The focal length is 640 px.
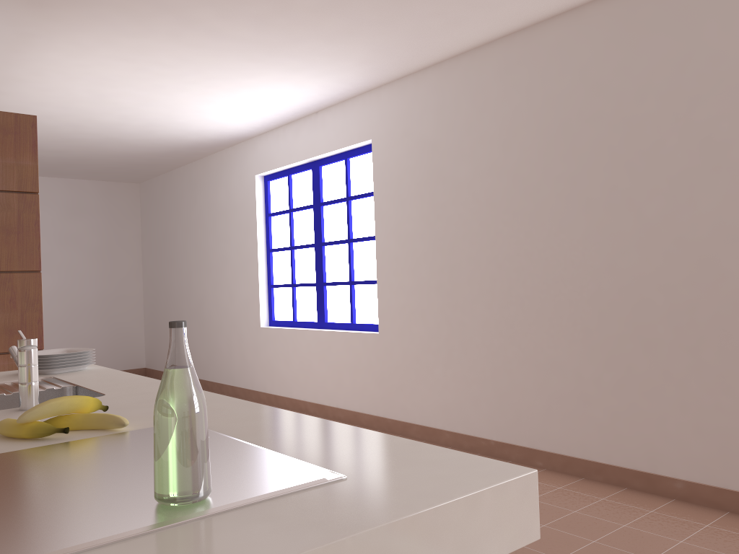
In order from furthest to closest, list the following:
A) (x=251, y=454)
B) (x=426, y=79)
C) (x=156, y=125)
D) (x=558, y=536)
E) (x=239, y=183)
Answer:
(x=239, y=183) → (x=156, y=125) → (x=426, y=79) → (x=558, y=536) → (x=251, y=454)

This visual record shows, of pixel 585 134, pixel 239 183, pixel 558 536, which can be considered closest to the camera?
pixel 558 536

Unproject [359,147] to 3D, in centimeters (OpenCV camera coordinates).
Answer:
(-8, -101, 498)

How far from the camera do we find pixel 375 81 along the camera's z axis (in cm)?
451

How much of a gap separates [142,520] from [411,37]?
3.45 metres

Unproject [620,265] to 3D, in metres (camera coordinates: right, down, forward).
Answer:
(1.27, -0.06, 3.24)

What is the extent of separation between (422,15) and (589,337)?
1.93 metres

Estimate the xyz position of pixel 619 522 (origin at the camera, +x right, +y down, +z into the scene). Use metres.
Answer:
(1.08, 1.06, 2.77)

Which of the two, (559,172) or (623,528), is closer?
(623,528)

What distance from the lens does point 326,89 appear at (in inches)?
182

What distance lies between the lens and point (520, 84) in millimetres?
3679

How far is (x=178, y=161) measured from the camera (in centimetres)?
704

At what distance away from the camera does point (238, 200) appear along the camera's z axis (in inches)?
248

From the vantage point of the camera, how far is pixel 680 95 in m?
2.99

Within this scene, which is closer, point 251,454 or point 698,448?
point 251,454

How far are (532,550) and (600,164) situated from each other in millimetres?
1914

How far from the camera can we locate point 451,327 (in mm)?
4138

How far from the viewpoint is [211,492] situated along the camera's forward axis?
0.85 meters

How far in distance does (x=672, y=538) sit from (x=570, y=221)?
1615mm

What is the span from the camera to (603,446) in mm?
3325

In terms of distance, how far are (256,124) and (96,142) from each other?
164 cm

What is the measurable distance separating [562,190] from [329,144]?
87.1 inches

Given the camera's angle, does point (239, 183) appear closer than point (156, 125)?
No
